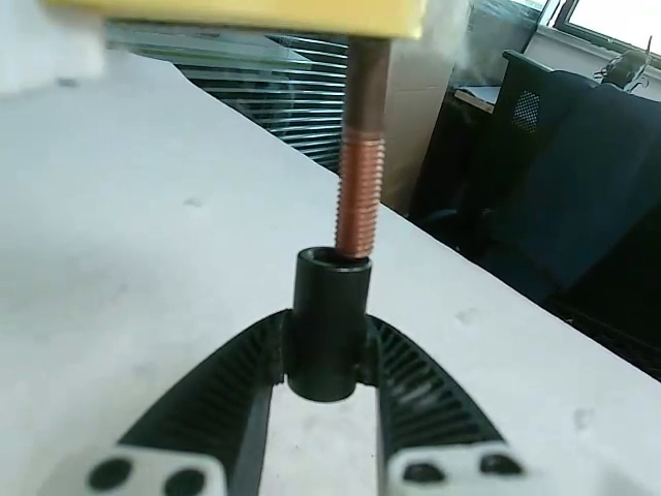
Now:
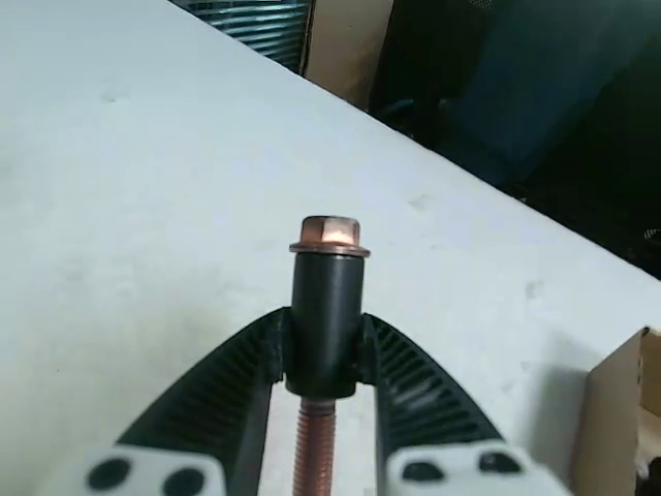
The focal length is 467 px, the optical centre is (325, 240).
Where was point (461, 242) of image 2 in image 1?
[506, 360]
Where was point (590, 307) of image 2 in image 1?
[642, 440]
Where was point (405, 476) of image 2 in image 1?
on the gripper
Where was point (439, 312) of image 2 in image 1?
hidden
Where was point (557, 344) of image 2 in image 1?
[608, 479]
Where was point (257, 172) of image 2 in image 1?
hidden
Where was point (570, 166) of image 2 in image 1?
[615, 289]
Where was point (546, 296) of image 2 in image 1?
[597, 425]
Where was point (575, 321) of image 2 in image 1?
[627, 455]
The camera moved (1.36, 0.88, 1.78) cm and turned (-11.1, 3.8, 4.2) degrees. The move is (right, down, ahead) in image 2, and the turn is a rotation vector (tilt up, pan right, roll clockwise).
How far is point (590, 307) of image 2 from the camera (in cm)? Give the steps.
In image 1: (642, 440)
Lens distortion: small
Without the rotation = (642, 440) rotated by (11.1, -3.8, -4.2) degrees = (592, 314)
Parallax in y = 314 - 307 = 7 px, too small to triangulate
Depth ≈ 34.4 cm
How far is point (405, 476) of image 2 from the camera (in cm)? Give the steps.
In image 1: it moves with the camera, so can't triangulate
Depth ≈ 7.4 cm
